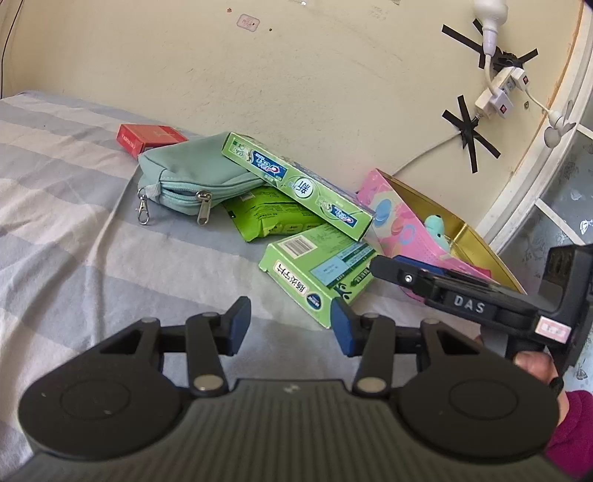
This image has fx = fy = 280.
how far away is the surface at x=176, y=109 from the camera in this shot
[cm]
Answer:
approximately 42.0 cm
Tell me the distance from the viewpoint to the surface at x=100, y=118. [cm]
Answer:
approximately 33.1 cm
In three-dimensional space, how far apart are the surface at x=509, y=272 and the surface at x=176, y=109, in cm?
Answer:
approximately 70.5 cm
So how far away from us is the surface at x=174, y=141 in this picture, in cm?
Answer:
approximately 30.8 cm
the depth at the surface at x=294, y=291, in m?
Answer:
approximately 0.218 m
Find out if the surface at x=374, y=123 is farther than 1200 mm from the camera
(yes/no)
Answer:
no
